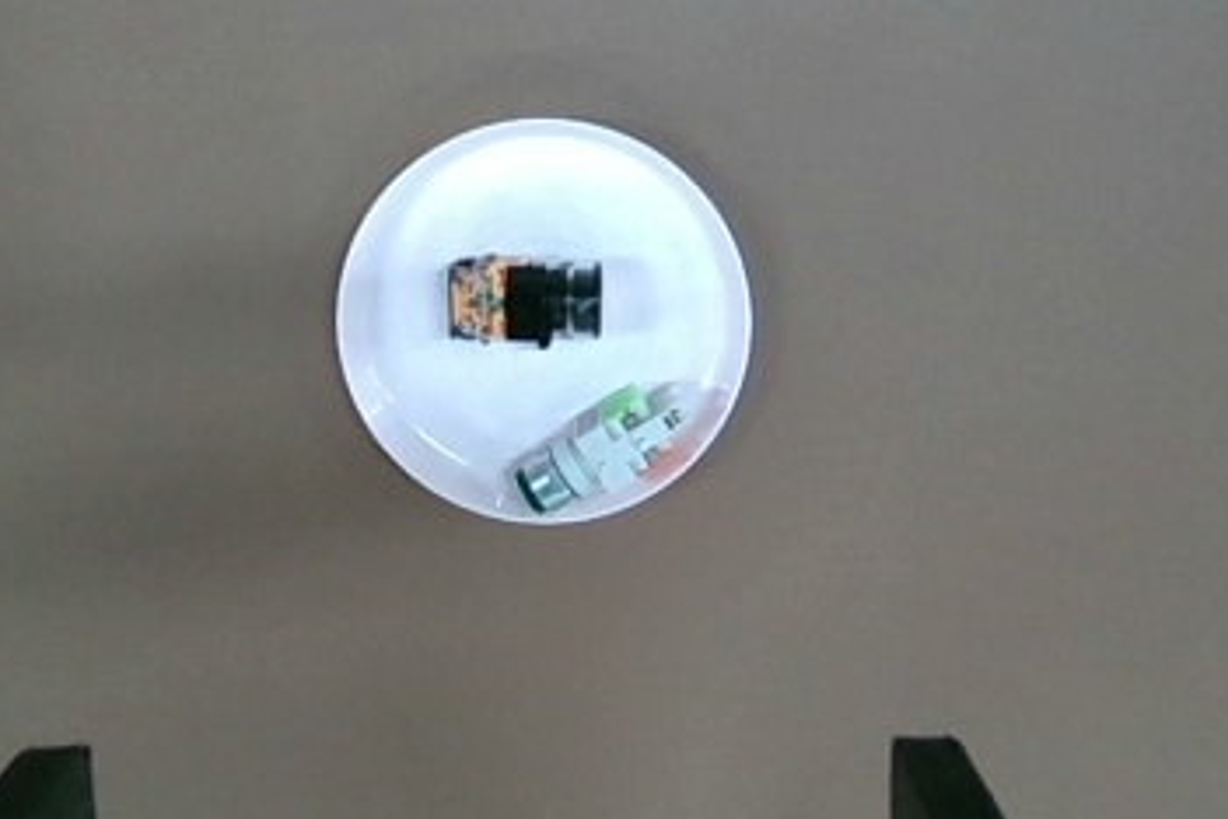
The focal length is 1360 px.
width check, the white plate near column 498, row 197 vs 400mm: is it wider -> Nope.
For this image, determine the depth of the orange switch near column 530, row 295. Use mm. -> About 589mm.
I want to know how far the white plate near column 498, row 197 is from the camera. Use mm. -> About 610mm.
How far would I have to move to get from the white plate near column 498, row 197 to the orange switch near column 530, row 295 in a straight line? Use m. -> About 0.051m.
